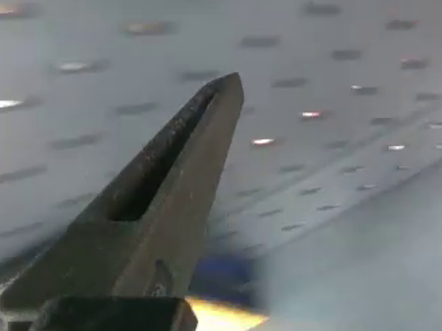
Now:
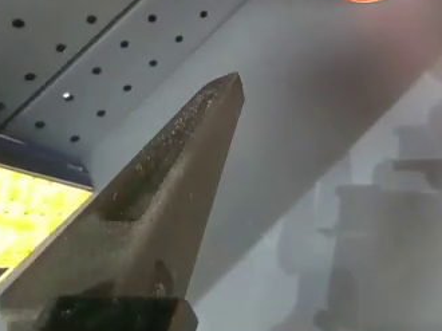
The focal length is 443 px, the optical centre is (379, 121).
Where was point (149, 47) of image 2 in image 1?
[371, 174]
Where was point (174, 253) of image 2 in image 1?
on the gripper
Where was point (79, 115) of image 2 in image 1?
[267, 230]
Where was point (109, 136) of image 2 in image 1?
[287, 251]
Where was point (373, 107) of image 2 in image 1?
out of view
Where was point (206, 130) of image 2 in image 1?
on the gripper
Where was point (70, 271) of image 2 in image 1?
on the gripper
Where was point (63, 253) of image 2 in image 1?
on the gripper
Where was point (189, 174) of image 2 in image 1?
on the gripper
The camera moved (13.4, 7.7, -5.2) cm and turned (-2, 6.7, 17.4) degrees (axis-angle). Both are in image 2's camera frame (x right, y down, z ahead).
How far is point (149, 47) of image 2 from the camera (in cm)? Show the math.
In image 1: (371, 174)
Lens distortion: small
With the camera's turn undone = (371, 174) rotated by (2, -6.7, -17.4) degrees = (334, 167)
Shift in x = 334 − 149 = 185 px
Pixels from centre = 334 − 379 = -45 px
Depth = (focal length × move right − pixels from centre × move ahead) ÷ shift = (443 × 13.4 − (-45) × (-5.2)) ÷ 185 = (5936.2 − 234) ÷ 185 = 5702.2 ÷ 185 = 30.8 cm
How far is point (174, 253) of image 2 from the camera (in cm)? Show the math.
In image 1: it moves with the camera, so can't triangulate
Estimated depth ≈ 8.5 cm
